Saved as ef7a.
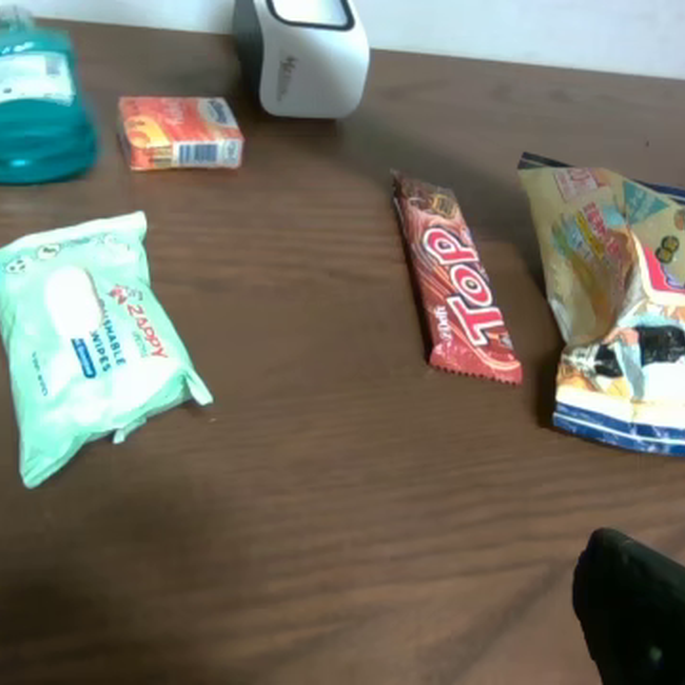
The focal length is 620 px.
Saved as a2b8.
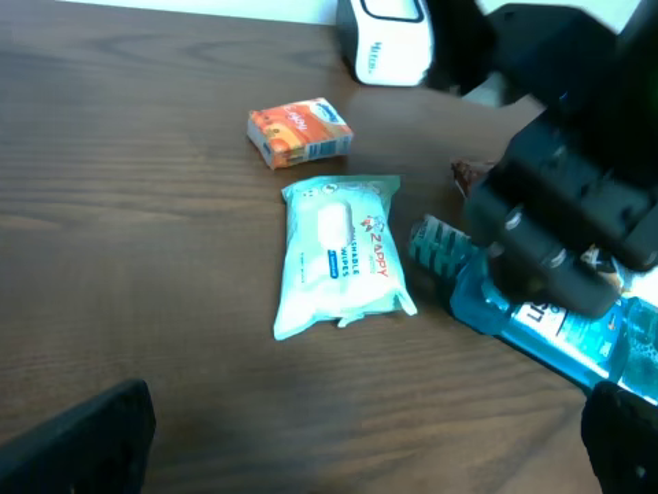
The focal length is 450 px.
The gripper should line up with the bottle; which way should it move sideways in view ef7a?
left
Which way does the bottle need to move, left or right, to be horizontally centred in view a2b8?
left
